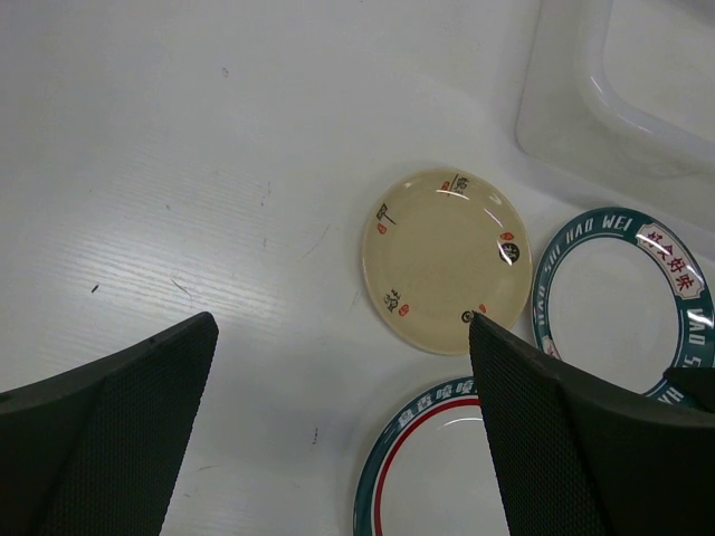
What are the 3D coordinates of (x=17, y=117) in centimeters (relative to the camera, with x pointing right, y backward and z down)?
(-23.1, -29.4, -10.5)

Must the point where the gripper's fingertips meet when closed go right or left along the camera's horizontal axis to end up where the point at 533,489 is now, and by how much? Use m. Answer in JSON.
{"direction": "right", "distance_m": 0.042}

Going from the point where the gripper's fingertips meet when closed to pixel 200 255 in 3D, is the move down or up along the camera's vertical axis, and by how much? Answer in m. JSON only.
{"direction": "up", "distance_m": 0.029}

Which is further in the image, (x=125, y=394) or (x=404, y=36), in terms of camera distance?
(x=404, y=36)

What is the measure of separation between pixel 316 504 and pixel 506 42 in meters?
0.434

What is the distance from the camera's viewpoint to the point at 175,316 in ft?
1.001

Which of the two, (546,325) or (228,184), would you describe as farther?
(546,325)

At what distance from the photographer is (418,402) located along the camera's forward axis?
0.326 m

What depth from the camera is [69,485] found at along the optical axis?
3.04 inches

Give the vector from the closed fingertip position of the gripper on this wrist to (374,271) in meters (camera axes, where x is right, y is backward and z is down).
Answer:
(0.020, -0.195, -0.017)

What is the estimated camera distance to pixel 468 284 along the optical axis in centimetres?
36.8

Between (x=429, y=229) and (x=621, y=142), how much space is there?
15.3 centimetres

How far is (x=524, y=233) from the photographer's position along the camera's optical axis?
1.249 ft

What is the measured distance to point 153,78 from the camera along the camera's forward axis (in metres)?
0.322

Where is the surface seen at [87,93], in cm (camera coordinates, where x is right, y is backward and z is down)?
(-19.2, -30.8, -12.7)

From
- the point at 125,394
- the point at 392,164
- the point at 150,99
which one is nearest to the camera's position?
the point at 125,394

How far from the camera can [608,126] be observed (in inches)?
11.60

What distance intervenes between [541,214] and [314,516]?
31.5 centimetres

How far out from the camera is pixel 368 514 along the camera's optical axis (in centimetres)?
31.5

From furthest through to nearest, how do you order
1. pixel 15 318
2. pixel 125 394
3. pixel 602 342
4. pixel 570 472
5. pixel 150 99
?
1. pixel 602 342
2. pixel 150 99
3. pixel 15 318
4. pixel 125 394
5. pixel 570 472

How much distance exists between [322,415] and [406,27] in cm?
33.7

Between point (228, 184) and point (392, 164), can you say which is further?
point (392, 164)

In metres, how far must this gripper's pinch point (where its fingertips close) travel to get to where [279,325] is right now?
0.183

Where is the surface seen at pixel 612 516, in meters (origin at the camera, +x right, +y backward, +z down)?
(0.038, -0.065, 0.036)

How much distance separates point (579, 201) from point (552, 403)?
0.388 metres

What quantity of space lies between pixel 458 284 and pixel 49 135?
0.320 meters

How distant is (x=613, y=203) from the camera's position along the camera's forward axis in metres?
0.425
